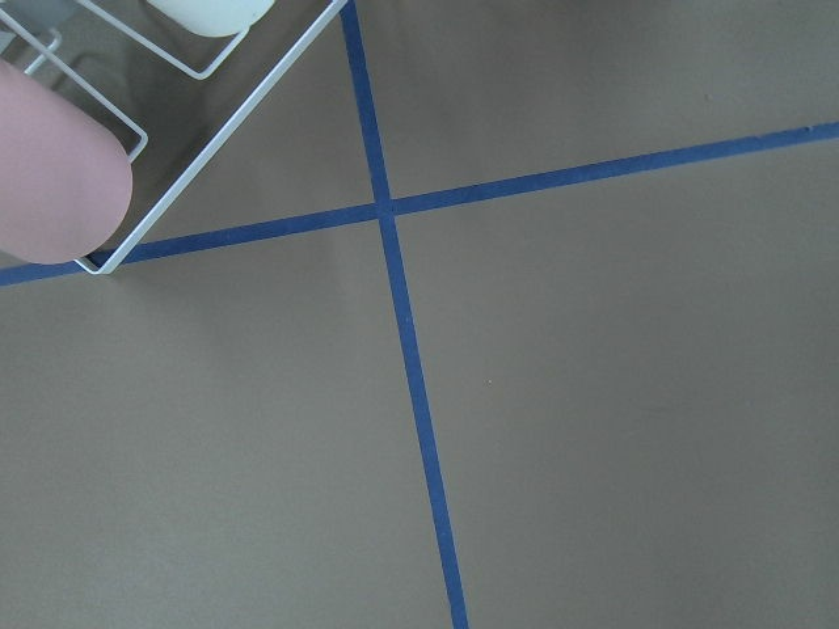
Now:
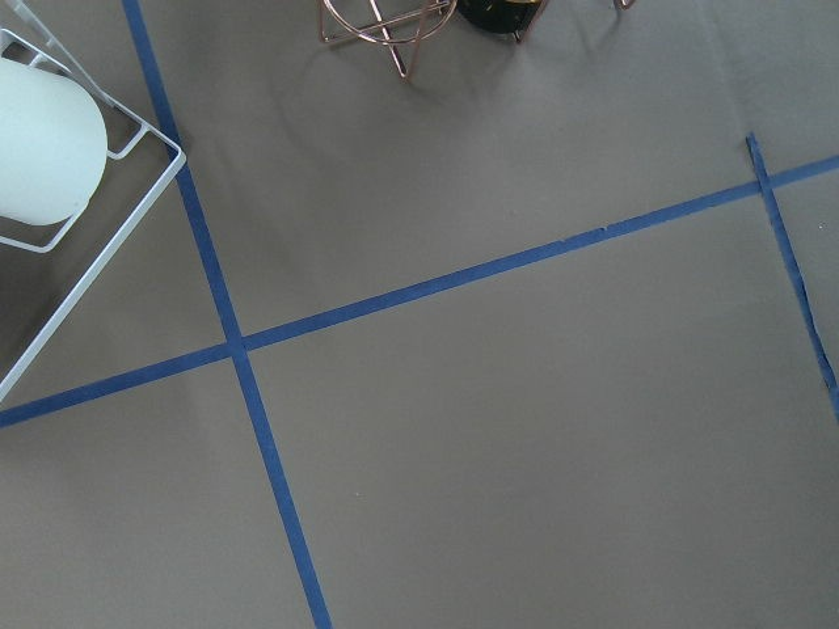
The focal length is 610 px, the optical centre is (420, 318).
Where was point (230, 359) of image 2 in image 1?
[376, 221]
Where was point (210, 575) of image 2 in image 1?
[333, 438]
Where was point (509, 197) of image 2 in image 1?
[707, 77]
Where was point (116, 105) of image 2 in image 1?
out of view
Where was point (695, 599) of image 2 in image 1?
[829, 547]
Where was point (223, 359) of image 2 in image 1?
[369, 221]
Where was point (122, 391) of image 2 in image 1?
[264, 239]
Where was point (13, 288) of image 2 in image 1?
[164, 116]
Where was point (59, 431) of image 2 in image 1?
[199, 272]
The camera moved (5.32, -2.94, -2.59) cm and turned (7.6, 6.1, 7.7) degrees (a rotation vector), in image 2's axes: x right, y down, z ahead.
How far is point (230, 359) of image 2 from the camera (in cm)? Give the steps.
In image 1: (376, 221)
Lens distortion: small
Without the rotation = (376, 221) rotated by (-7.6, -6.1, -7.7) degrees = (304, 313)
Disparity in x = 304 - 230 = 74 px
Pixels from centre = 304 - 420 = -116 px
Depth = (focal length * move right - pixels from centre * move ahead) / disparity = (610 * 5.32 - (-116) * (-2.59)) / 74 = (3245.2 - 300.44) / 74 = 2944.76 / 74 = 39.8 cm
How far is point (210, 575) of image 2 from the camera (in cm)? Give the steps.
In image 1: (333, 438)
Lens distortion: small
Without the rotation = (333, 438) rotated by (-7.6, -6.1, -7.7) degrees = (285, 544)
Disparity in x = 285 - 210 = 75 px
Pixels from centre = 285 - 420 = -135 px
Depth = (focal length * move right - pixels from centre * move ahead) / disparity = (610 * 5.32 - (-135) * (-2.59)) / 75 = (3245.2 - 349.65) / 75 = 2895.55 / 75 = 38.6 cm
